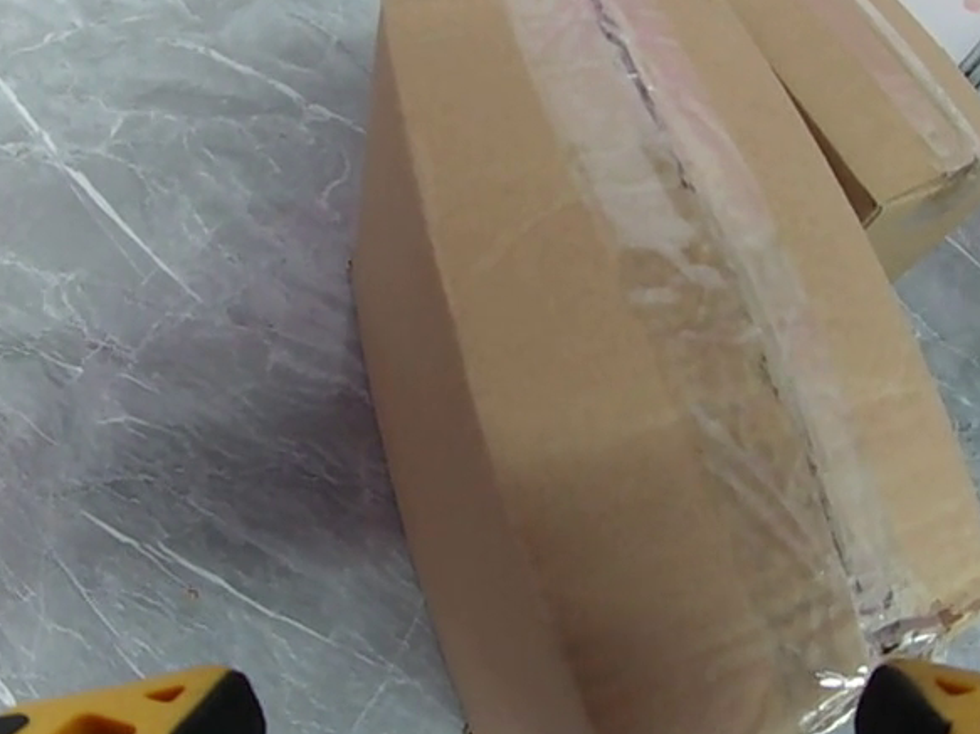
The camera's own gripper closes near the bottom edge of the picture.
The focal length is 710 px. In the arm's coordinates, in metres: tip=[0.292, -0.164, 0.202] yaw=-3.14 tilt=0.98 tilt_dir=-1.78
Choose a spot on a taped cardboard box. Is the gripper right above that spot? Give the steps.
Taped cardboard box: at (676, 467)
Spot straight below the gripper: (424, 696)
Gap right in the picture ≈ 0.031 m
Gap up in the picture ≈ 0.049 m
Picture right, in the arm's axes = (cos(yaw), sin(yaw)) = (cos(-3.14), sin(-3.14)) = (-1.000, -0.002)
Picture up, in the arm's axes = (-sin(yaw), cos(yaw)) = (0.002, -1.000)
Move = gap right * picture right + gap up * picture up = 0.031 * (-1.000, -0.002) + 0.049 * (0.002, -1.000) = (-0.031, -0.049) m
New position = tip + move = (0.292, -0.164) + (-0.031, -0.049) = (0.261, -0.213) m
Length of the move = sqrt((-0.031)^2 + (-0.049)^2) = 0.058 m
Lined up (within 0.02 m)? 0.058 >= 0.02, so no
